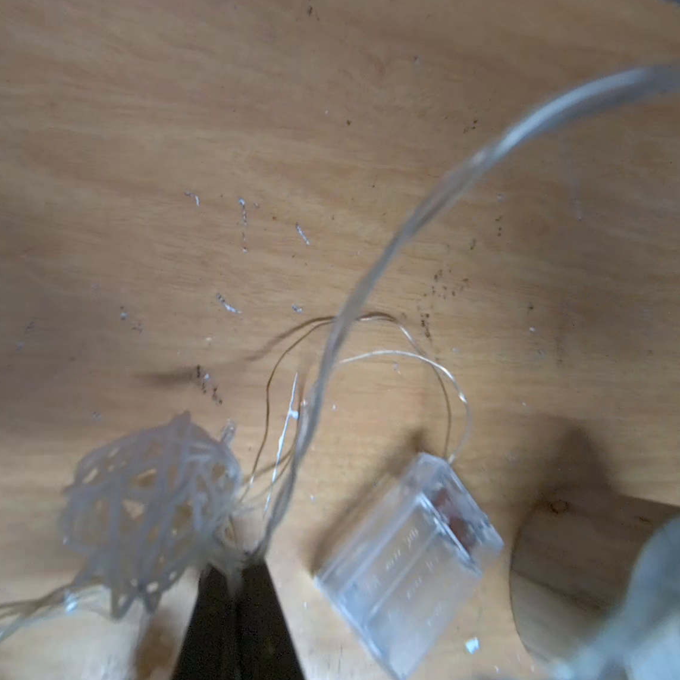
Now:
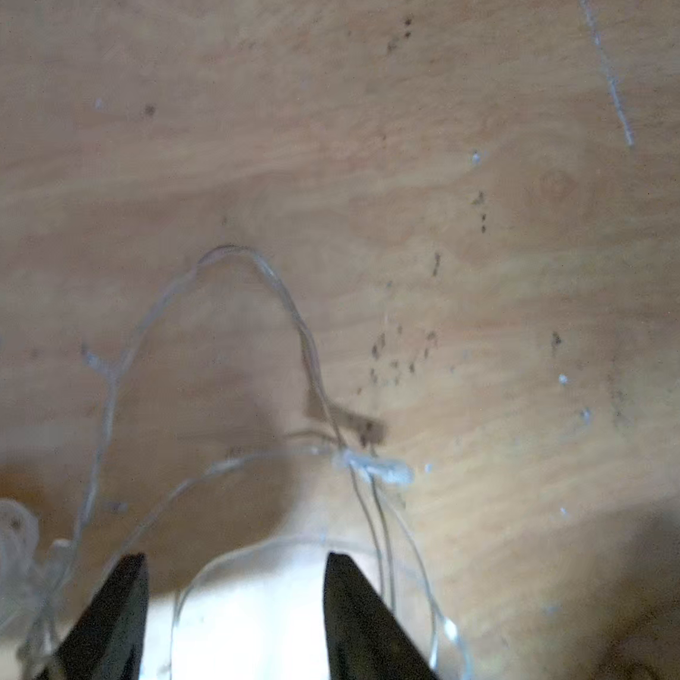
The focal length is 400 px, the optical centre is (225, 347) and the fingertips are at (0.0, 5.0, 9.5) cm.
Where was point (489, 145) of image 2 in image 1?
[507, 194]
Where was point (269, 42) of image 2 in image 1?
[408, 109]
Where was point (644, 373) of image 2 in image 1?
[576, 343]
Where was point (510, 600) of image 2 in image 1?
[489, 445]
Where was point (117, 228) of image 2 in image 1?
[323, 171]
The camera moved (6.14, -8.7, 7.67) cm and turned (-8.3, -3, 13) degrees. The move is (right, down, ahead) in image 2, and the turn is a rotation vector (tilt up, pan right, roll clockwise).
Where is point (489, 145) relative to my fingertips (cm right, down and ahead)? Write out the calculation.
Match in image 1: (507, 194)
Lens distortion: small
Corrected for the turn = (507, 194) rotated by (8.3, 3, -13) degrees = (511, 44)
Disparity in y = 44 - 145 = -101 px
Pixels from centre = 44 - 347 = -303 px
Depth = (focal length · move down - pixels from centre · move ahead) / disparity = (400 · (-8.7) - (-303) · 7.67) / (-101) = (-3480 - (-2324.01)) / (-101) = -1155.99 / (-101) = 11.4 cm
Right of the camera ≈ 7.5 cm
Down from the camera ≈ -5.5 cm
Offset = (right, down, depth) - fingertips = (7.5, -5.5, 11.4) - (0.0, 5.0, 9.5) = (7.5, -10.5, 1.9) cm
Would closing now pinch that exact spot? no
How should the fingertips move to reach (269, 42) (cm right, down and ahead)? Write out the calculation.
Match in image 1: (408, 109)
Lens distortion: small
Corrected for the turn = (408, 109) rotated by (8.3, 3, -13) degrees = (383, -29)
Disparity in x = 383 - 269 = 114 px
Pixels from centre = 383 - 225 = 158 px
Depth = (focal length · move right - pixels from centre · move ahead) / disparity = (400 · 6.14 - 158 · 7.67) / 114 = (2456 - 1211.86) / 114 = 1244.14 / 114 = 10.9 cm
Right of the camera ≈ 1.2 cm
Down from the camera ≈ -7.8 cm
Offset = (right, down, depth) - fingertips = (1.2, -7.8, 10.9) - (0.0, 5.0, 9.5) = (1.2, -12.8, 1.4) cm
Would closing now pinch that exact spot? no
